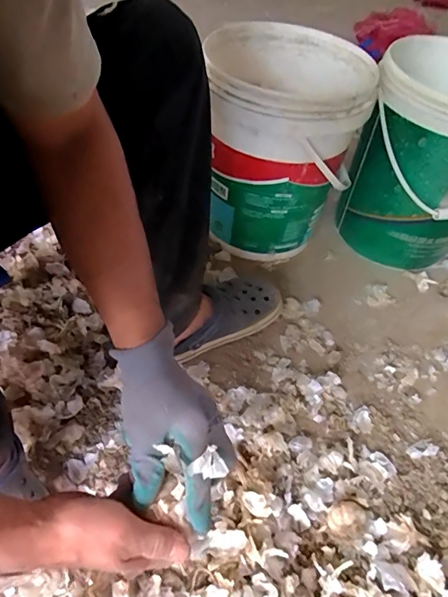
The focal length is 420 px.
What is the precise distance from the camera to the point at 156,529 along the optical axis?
341mm

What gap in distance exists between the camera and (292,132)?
625 mm

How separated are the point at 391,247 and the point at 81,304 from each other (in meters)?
0.611

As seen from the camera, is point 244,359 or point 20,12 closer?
point 20,12

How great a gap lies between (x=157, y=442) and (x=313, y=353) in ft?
1.424

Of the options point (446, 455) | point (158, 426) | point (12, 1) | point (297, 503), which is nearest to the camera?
point (12, 1)

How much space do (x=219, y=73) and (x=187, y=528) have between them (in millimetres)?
571

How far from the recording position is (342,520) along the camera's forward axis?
1.756ft

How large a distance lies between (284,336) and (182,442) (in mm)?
421

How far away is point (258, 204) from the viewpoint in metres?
0.756

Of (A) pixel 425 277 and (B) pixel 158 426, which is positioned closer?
(B) pixel 158 426

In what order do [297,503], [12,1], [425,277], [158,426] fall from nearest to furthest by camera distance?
[12,1]
[158,426]
[297,503]
[425,277]

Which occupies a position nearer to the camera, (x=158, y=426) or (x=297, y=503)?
(x=158, y=426)

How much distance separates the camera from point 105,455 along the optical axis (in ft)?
1.928

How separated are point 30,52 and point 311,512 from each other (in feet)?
1.937

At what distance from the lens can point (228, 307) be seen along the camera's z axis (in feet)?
2.284

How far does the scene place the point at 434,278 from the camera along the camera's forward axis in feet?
2.838

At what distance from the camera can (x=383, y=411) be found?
67.6 cm

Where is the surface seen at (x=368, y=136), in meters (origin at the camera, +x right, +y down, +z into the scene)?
(0.269, -0.302, 0.784)

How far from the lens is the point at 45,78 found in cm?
31.0

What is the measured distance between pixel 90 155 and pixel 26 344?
1.236ft

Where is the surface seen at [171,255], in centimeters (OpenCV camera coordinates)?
(-7.1, -5.8, 57.1)

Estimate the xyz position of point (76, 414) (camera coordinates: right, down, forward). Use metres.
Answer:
(-0.217, 0.170, 0.619)
